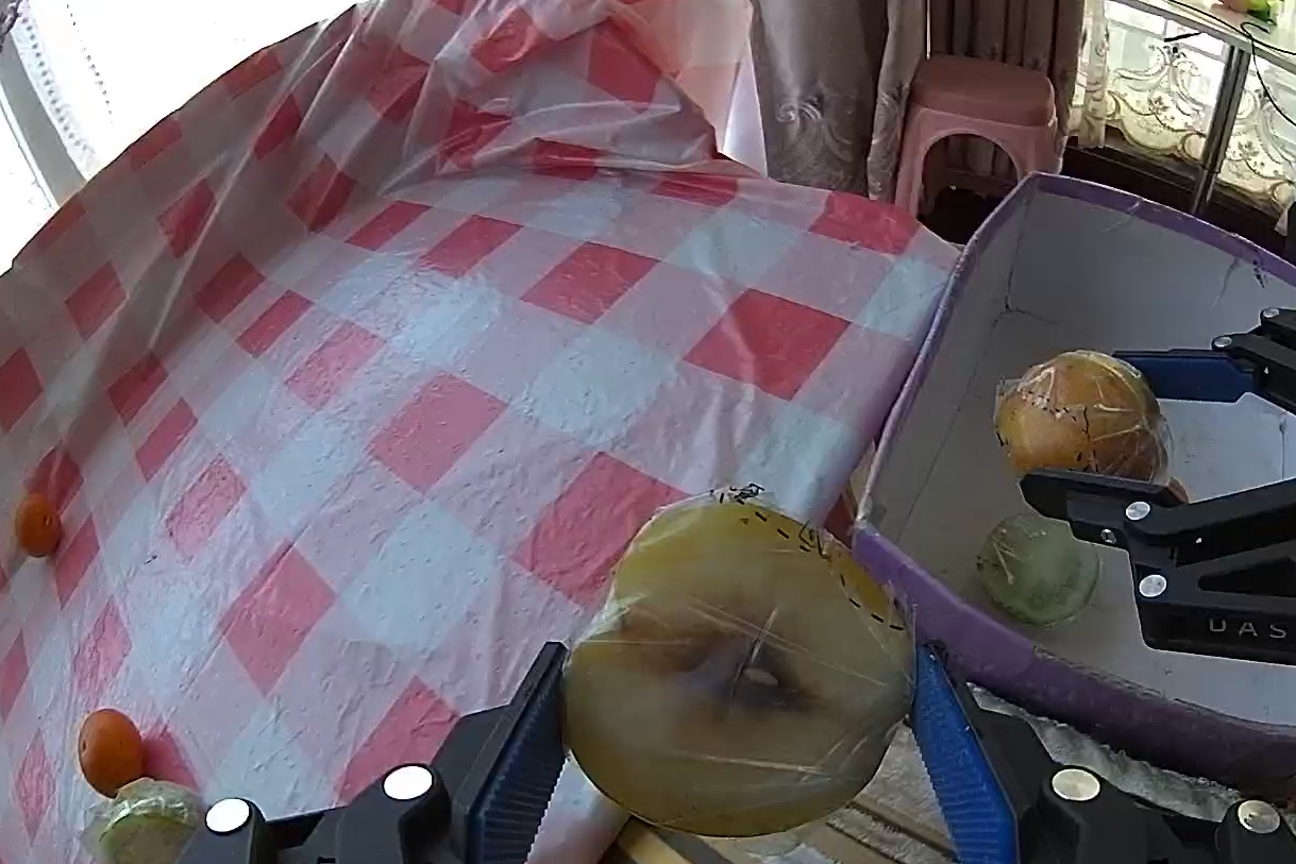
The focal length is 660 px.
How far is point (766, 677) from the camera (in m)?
0.108
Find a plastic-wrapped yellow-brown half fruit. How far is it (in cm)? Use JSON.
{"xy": [740, 681], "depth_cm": 10.7}
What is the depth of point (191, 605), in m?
0.232
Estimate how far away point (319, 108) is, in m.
0.390
